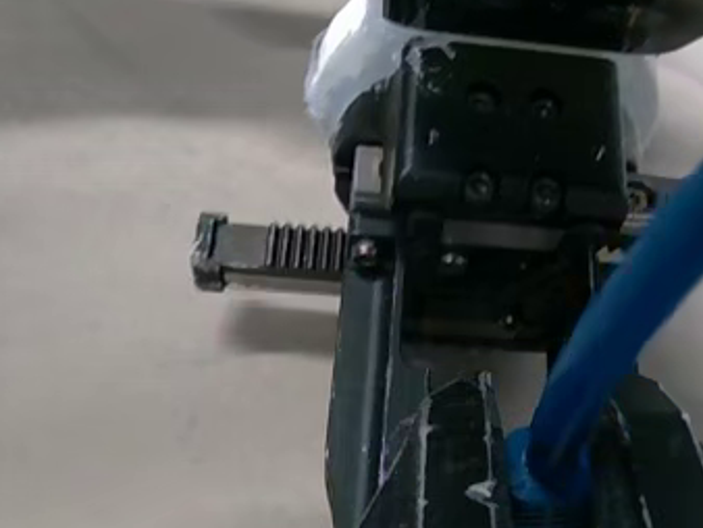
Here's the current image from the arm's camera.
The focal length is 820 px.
Q: Tell me the distance from the viewpoint to the point at (679, 289).
A: 2.3 inches.
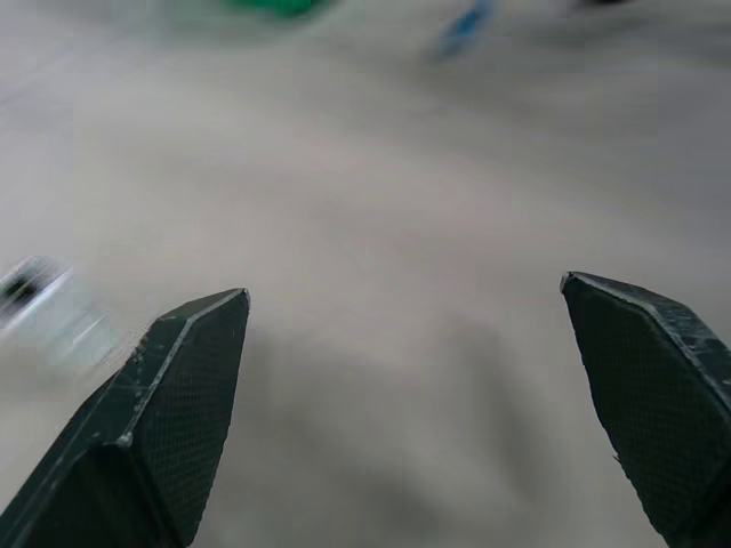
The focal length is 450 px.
Q: Tell me the distance from the viewpoint to the point at (433, 394).
A: 5.4 inches.
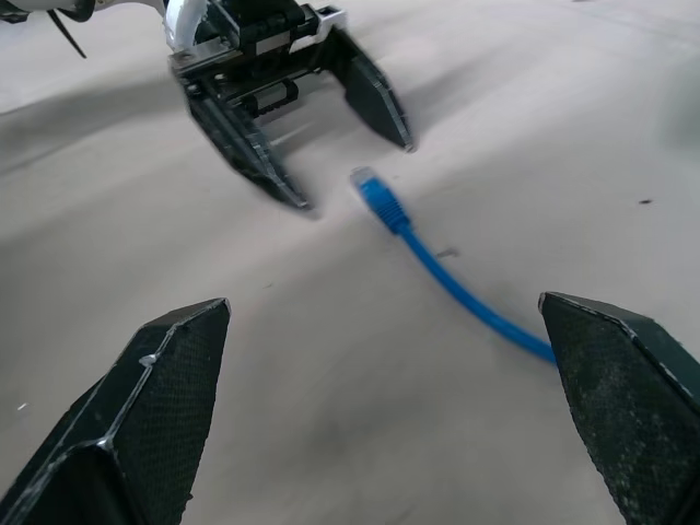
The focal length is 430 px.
Q: Tell me the distance from the viewpoint to the point at (294, 310).
A: 6.1 inches.
